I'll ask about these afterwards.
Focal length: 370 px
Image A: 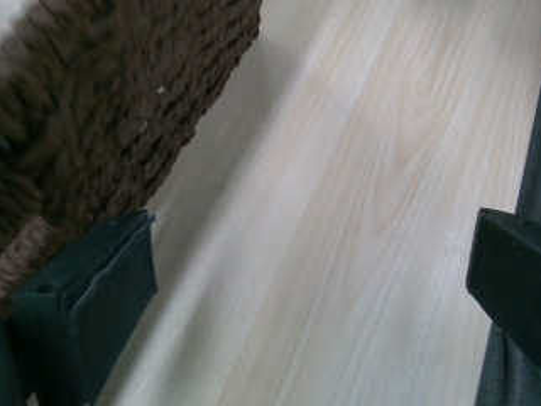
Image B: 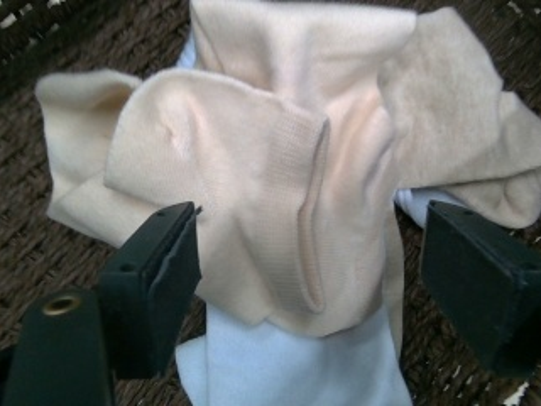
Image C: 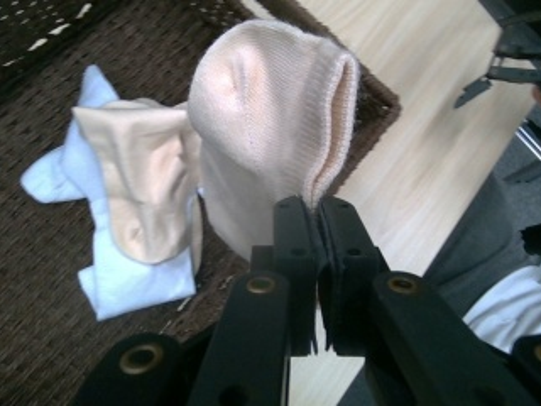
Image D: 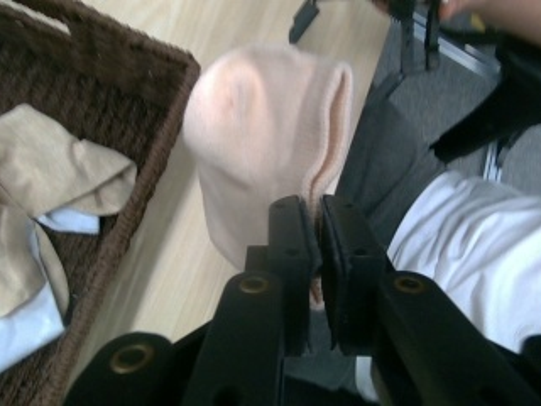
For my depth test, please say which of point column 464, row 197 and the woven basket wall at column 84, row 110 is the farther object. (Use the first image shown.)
Probably point column 464, row 197.

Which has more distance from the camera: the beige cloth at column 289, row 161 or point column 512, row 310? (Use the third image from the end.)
My answer is the beige cloth at column 289, row 161.

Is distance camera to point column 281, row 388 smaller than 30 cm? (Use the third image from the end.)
yep

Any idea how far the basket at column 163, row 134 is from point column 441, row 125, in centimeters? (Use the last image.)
Roughly 127 cm in a straight line.

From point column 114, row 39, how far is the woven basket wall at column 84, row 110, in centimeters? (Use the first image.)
~2 cm

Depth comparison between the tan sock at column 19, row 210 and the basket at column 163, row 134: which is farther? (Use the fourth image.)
The tan sock lies farther out.

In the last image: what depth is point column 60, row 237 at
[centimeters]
I'd estimate 31 cm.

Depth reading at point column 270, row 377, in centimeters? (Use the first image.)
Roughly 16 cm from the viewpoint.

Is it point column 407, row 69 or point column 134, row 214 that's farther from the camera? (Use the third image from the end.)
Point column 407, row 69 is deeper.

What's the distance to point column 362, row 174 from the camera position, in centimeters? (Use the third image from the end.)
Close to 14 cm.

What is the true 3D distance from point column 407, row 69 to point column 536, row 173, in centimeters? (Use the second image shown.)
I get 8 cm.

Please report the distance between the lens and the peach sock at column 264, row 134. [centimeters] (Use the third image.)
The peach sock at column 264, row 134 sits about 13 cm away.

